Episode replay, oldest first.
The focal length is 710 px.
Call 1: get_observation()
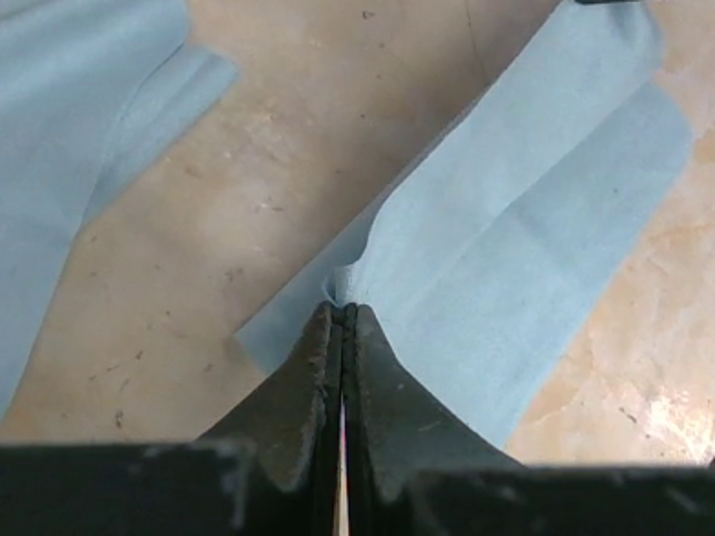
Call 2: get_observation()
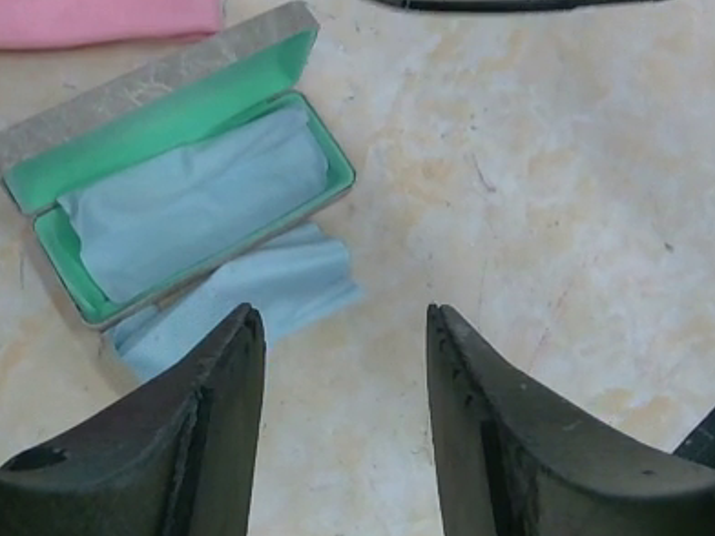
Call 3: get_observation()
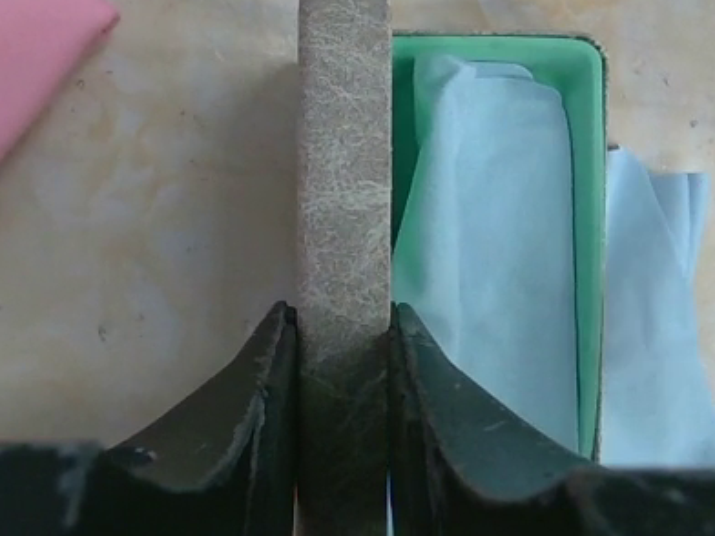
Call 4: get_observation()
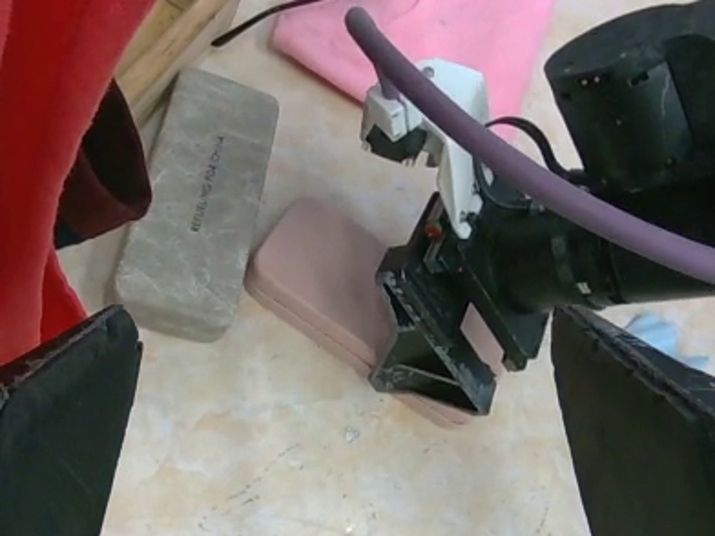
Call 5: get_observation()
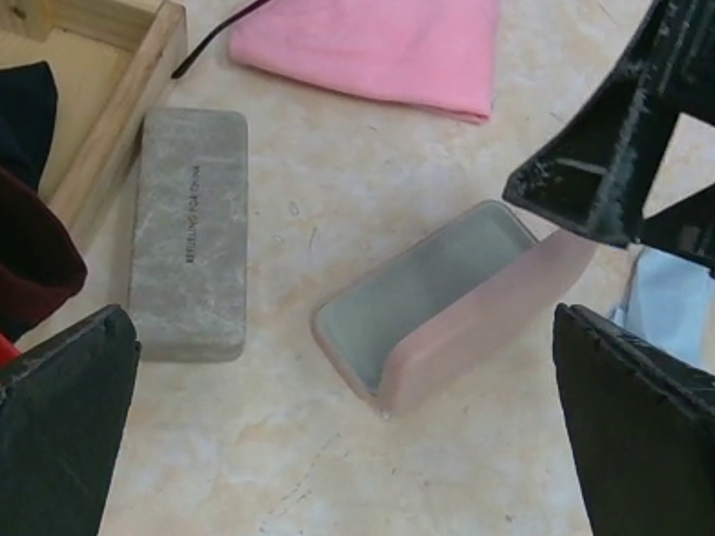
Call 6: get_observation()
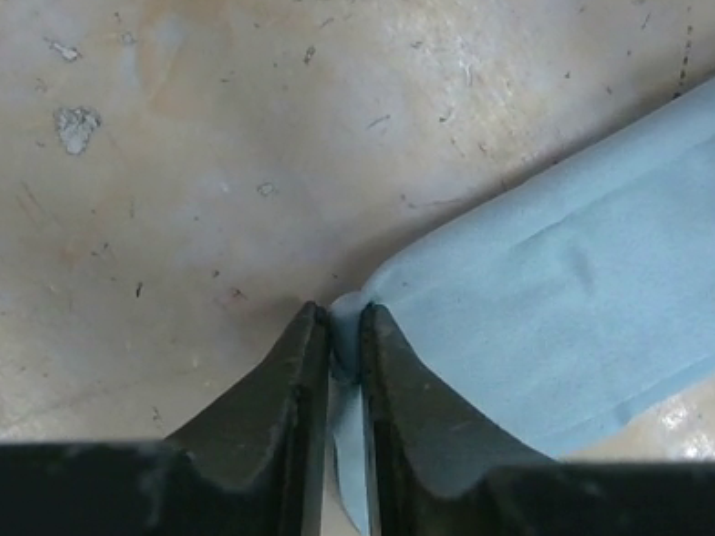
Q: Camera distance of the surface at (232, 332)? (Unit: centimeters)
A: 15.0 centimetres
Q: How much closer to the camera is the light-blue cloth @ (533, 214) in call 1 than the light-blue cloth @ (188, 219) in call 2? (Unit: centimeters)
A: 17.3 centimetres
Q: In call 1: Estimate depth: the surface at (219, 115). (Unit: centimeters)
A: 17.2 centimetres
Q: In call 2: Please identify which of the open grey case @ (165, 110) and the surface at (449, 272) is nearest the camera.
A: the open grey case @ (165, 110)
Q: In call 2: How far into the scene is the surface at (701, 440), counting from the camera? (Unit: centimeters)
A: 41.5 centimetres
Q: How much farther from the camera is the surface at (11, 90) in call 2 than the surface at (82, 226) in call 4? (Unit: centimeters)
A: 17.3 centimetres
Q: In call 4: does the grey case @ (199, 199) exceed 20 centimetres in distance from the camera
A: yes
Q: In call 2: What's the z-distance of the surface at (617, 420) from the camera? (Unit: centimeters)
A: 40.4 centimetres
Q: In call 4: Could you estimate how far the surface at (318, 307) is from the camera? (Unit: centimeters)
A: 41.1 centimetres
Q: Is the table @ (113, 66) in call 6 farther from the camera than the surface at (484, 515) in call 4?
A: no
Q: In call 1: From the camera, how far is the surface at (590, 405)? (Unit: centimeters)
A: 20.1 centimetres
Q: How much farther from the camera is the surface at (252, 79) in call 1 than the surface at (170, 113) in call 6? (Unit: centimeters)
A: 3.6 centimetres
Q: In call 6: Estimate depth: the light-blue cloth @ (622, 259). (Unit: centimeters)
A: 16.4 centimetres
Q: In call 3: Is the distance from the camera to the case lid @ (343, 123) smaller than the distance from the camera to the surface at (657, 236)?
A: yes
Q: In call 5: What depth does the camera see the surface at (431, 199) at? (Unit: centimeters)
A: 49.7 centimetres
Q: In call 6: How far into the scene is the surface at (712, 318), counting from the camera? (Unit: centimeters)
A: 17.3 centimetres
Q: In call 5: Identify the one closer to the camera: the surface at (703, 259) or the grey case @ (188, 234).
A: the surface at (703, 259)
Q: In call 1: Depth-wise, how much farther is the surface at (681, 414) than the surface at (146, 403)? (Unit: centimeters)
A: 4.7 centimetres
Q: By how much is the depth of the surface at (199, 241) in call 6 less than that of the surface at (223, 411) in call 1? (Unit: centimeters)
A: 2.4 centimetres
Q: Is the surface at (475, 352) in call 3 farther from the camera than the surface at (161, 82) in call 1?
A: yes
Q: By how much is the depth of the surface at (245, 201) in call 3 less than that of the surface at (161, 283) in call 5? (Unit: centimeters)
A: 19.5 centimetres
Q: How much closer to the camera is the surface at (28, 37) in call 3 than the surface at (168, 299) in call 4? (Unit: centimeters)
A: 19.4 centimetres
